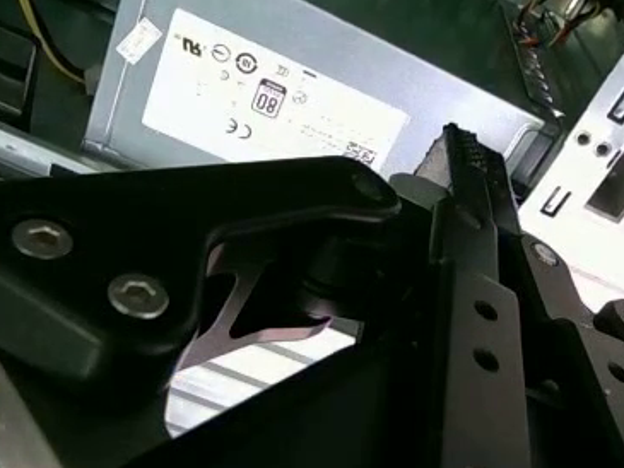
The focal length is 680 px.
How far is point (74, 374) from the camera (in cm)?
7.0
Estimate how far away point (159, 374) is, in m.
0.073
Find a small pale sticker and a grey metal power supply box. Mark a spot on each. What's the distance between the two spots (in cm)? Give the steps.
Small pale sticker: pixel (231, 98), depth ≈ 21.7 cm
Grey metal power supply box: pixel (284, 31), depth ≈ 20.5 cm
Offset across the image ≈ 2.7 cm
Depth offset = 21.7 - 20.5 = 1.2 cm
Total distance = sqrt(offset across the image^2 + depth offset^2) = sqrt(2.7^2 + 1.2^2) = 3.0 cm
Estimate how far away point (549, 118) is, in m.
0.220
